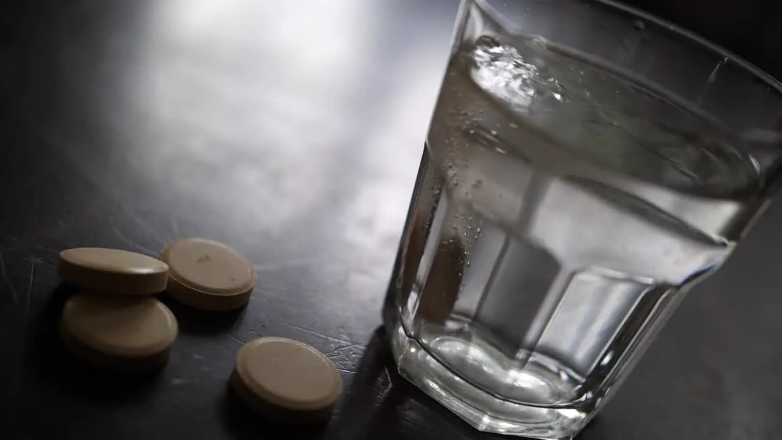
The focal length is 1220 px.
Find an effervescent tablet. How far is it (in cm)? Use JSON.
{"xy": [286, 381], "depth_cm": 27.0}
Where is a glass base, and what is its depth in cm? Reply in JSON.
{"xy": [480, 399], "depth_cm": 28.4}
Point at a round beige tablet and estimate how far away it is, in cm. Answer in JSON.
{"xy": [118, 330], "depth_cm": 26.4}
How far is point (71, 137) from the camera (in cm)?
34.4
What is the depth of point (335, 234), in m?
0.346
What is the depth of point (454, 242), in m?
0.285
